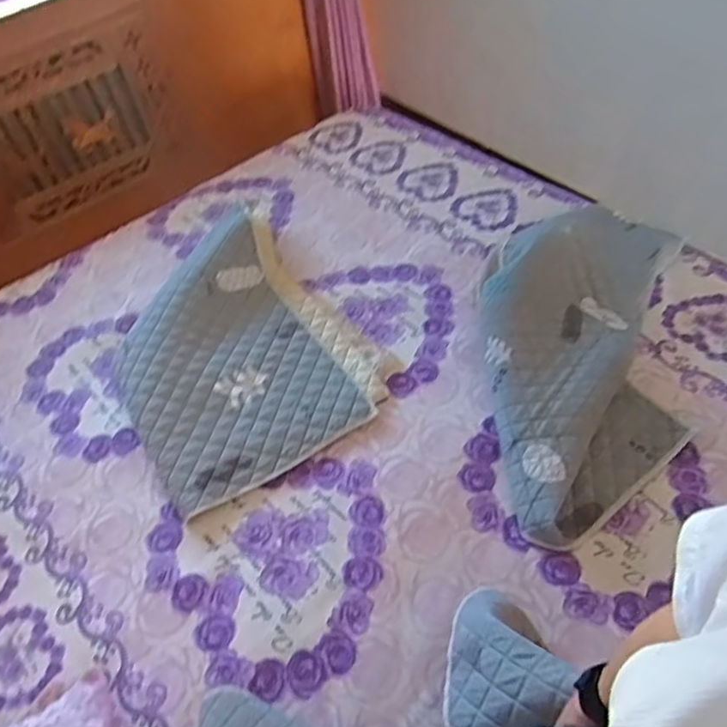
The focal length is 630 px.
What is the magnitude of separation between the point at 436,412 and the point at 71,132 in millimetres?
1938

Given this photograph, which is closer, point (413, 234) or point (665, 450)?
point (665, 450)

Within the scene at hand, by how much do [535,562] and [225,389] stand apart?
733 mm

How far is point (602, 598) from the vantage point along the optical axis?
104.8 centimetres

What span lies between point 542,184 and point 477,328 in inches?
28.11

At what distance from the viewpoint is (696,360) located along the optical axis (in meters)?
1.392

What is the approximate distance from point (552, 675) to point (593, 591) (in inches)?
13.11

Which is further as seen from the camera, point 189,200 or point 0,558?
point 189,200

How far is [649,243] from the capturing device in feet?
5.209

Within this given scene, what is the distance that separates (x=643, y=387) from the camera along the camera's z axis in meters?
1.323

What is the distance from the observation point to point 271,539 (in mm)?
1167

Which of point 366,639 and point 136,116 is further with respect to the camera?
point 136,116

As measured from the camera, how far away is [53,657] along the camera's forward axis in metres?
1.064

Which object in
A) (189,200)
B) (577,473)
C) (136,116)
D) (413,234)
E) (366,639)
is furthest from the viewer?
(136,116)

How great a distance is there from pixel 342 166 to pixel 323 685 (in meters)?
1.629

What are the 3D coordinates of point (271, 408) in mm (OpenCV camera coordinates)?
(-198, 98, 1346)

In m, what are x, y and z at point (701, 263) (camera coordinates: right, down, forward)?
(0.855, -0.254, 1.604)

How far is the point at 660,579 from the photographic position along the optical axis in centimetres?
106.0

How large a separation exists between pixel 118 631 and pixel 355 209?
4.365 feet

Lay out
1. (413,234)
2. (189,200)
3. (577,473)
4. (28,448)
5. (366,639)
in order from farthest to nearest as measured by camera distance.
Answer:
1. (189,200)
2. (413,234)
3. (28,448)
4. (577,473)
5. (366,639)

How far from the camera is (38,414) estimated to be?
1.456m

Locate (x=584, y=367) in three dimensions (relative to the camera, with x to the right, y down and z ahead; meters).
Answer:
(0.449, 0.009, 1.283)

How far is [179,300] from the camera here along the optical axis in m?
1.471
